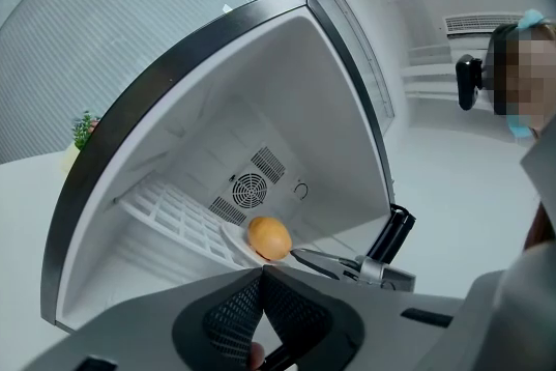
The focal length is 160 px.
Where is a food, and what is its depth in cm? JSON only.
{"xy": [269, 237], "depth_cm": 24.7}
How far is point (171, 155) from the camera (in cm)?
25.4
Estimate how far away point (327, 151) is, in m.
0.264
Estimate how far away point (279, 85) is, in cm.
19.7
